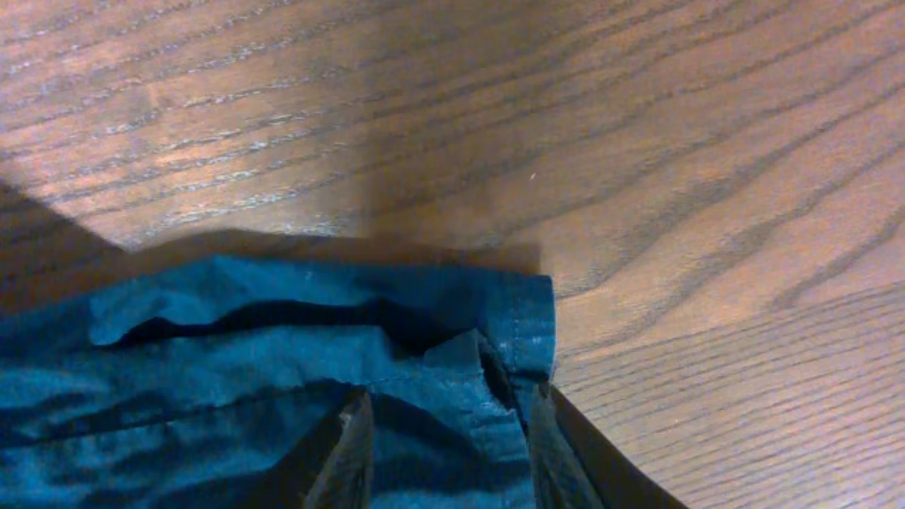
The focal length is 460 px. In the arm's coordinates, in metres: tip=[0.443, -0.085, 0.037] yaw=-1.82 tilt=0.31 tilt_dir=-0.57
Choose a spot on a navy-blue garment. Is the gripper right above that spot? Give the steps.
Navy-blue garment: at (174, 375)
Going straight down, the gripper lands at: (434, 353)
Offset right in the picture ≈ -0.077 m
Offset up in the picture ≈ -0.007 m
Picture right, in the arm's axes = (cos(yaw), sin(yaw)) = (cos(-1.82), sin(-1.82)) = (-0.247, -0.969)
Picture up, in the arm's axes = (-sin(yaw), cos(yaw)) = (0.969, -0.247)
Move = offset right × picture right + offset up × picture up = -0.077 × (-0.247, -0.969) + (-0.007) × (0.969, -0.247) = (0.012, 0.076) m
Goal = tip + move = (0.443, -0.085) + (0.012, 0.076) = (0.455, -0.009) m
Distance to move = √(0.012² + 0.076²) = 0.077 m
Lined up (within 0.02 m)? 0.077 ≥ 0.02, so no
